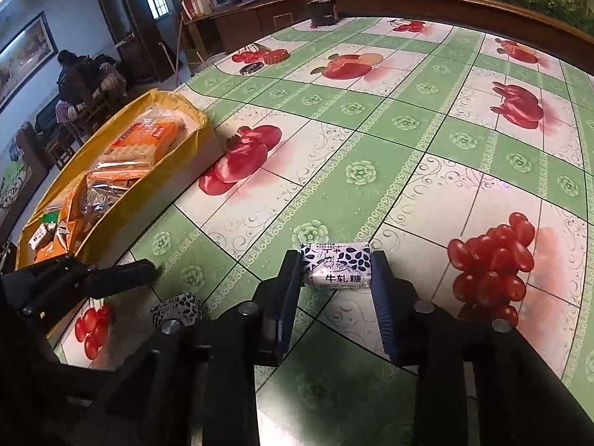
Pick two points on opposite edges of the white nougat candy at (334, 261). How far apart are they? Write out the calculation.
Physical span: about 2.3 cm
Edges: (334, 243), (335, 289)
Apparent span = sqrt((335 - 334)^2 + (289 - 243)^2) = 46 px
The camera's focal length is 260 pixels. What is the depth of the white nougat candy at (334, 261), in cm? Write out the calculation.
Distance = focal length * physical span / apparent span = 260 * 2.3 / 46 = 13.0 cm
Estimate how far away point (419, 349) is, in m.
0.064
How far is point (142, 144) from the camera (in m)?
0.187
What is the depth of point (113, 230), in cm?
14.9
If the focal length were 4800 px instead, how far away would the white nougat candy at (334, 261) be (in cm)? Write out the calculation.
Distance = focal length * physical span / apparent span = 4800 * 2.3 / 46 = 240.0 cm
